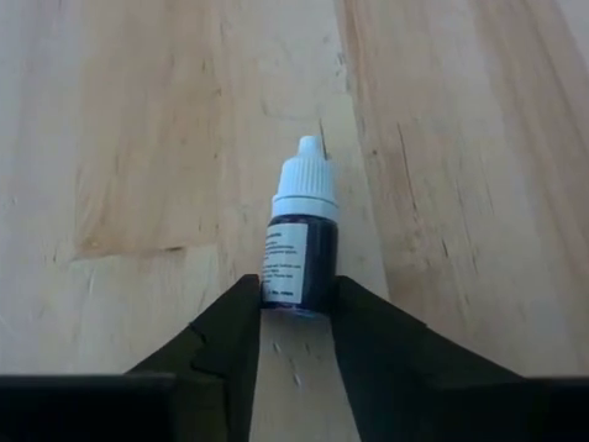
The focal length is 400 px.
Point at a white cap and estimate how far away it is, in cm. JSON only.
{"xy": [303, 196], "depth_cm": 9.4}
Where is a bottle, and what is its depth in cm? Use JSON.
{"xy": [300, 252], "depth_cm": 9.0}
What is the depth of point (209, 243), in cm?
10.9
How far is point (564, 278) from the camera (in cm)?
10.0
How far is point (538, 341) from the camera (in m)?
0.097
